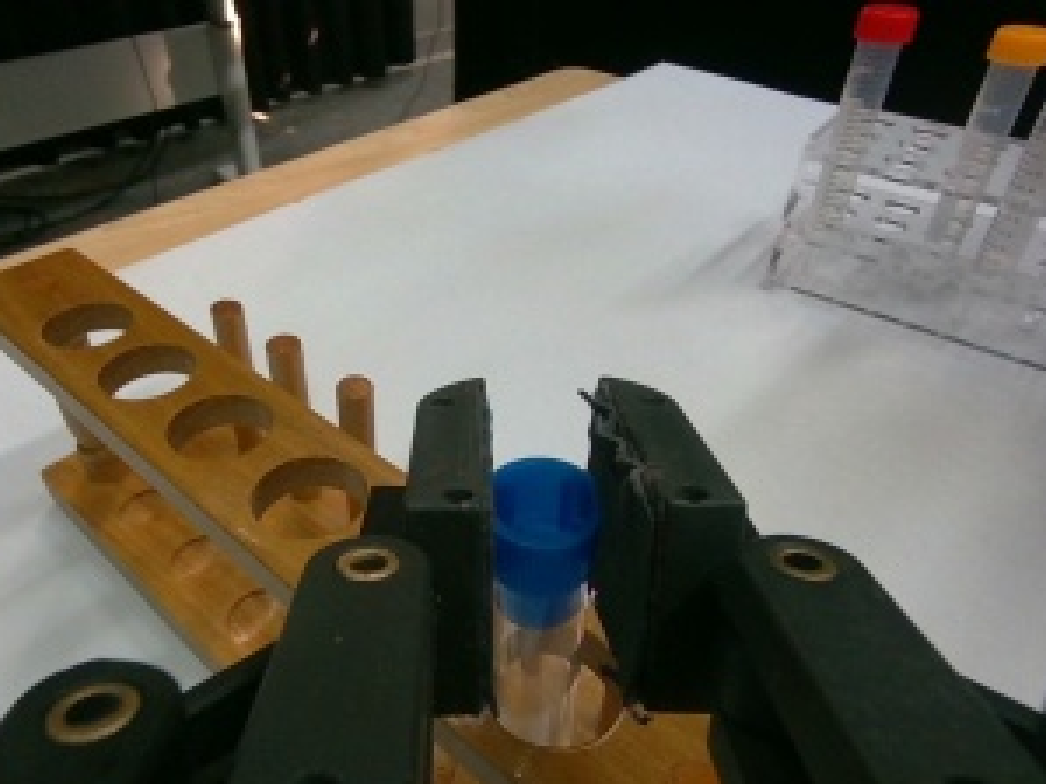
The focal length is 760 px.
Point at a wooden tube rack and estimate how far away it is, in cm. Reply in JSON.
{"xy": [215, 481], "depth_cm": 15.3}
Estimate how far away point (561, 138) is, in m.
0.53
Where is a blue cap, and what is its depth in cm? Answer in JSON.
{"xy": [543, 488], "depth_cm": 9.1}
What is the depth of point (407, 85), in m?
2.54
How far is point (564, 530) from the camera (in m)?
0.09
